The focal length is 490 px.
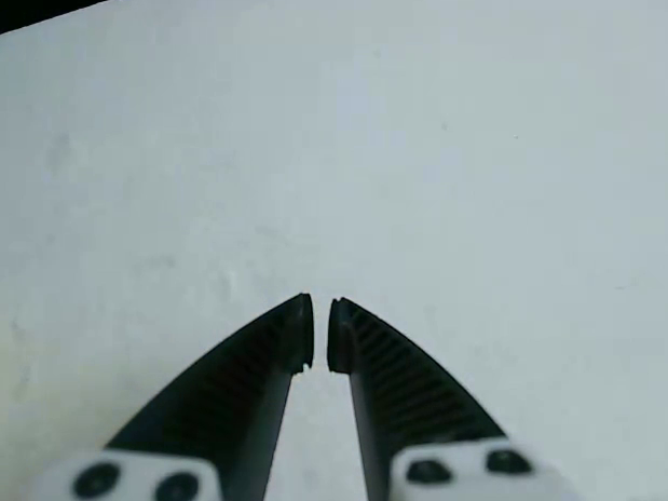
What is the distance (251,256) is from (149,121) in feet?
0.401

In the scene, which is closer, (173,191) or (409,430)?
(409,430)

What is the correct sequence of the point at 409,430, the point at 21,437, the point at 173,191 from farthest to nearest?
1. the point at 173,191
2. the point at 21,437
3. the point at 409,430

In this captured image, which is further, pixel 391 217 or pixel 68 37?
pixel 68 37

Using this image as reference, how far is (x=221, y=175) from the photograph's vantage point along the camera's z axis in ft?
0.977

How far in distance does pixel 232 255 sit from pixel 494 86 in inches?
7.92

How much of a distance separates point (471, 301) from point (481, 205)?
6.0 centimetres

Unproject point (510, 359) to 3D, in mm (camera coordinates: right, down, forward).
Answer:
(88, 54, 246)

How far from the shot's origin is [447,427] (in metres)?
0.087

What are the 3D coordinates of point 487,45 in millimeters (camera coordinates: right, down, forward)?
(105, -140, 337)

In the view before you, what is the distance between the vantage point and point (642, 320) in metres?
0.252

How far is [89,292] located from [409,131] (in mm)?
210

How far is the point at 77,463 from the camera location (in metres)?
0.076

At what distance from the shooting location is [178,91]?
1.076 ft

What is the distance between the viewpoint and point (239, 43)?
1.134ft

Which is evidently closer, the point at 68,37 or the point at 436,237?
the point at 436,237

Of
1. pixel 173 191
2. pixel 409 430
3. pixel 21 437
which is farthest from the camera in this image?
pixel 173 191

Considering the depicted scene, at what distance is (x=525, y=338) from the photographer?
0.250m

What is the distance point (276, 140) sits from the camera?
0.308 meters

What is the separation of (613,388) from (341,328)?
180 millimetres

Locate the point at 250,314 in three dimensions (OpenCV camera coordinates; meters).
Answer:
(-0.044, 0.034, 0.260)

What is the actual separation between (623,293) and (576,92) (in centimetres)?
13.7

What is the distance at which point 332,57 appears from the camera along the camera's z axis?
0.337m
